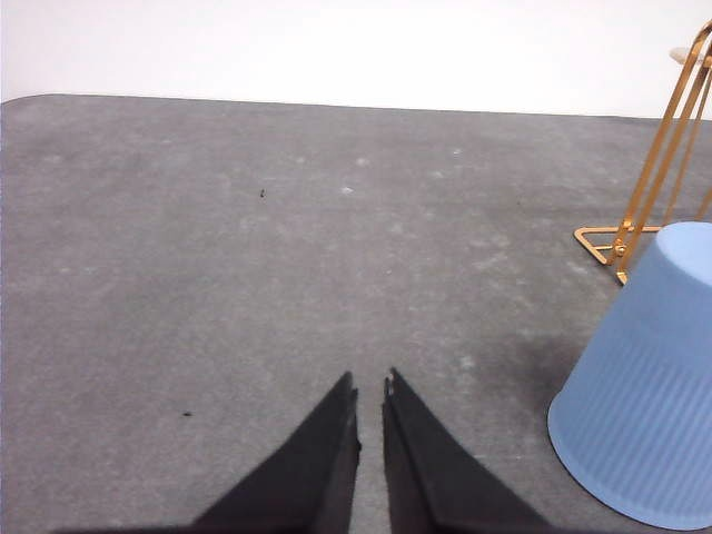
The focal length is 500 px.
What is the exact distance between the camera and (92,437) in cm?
23.5

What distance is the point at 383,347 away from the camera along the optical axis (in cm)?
29.8

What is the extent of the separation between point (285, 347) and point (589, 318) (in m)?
0.197

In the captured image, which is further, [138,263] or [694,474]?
[138,263]

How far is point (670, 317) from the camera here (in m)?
0.175

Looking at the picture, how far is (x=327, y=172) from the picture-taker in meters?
0.509

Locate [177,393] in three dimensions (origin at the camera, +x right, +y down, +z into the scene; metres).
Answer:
(-0.099, 0.065, 0.260)

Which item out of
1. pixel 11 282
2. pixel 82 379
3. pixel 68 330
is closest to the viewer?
pixel 82 379

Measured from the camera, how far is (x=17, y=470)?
0.717 feet

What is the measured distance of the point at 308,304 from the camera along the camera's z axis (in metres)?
0.328

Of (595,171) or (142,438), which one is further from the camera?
(595,171)

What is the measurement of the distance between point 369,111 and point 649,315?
1.854 feet

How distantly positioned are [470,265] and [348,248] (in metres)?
0.093

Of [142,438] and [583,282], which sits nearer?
[142,438]

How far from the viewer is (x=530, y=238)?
1.375ft

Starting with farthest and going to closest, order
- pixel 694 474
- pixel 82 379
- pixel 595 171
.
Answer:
pixel 595 171 → pixel 82 379 → pixel 694 474

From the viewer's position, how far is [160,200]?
1.429 feet

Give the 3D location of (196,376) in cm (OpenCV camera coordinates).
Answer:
(-9.3, 5.9, 27.0)

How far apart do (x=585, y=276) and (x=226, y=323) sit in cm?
25.7

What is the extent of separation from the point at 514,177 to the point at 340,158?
0.183 m

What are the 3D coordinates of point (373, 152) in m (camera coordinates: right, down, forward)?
(0.003, -0.126, 0.562)

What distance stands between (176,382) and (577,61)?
65.7 cm

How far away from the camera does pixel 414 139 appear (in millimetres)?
606
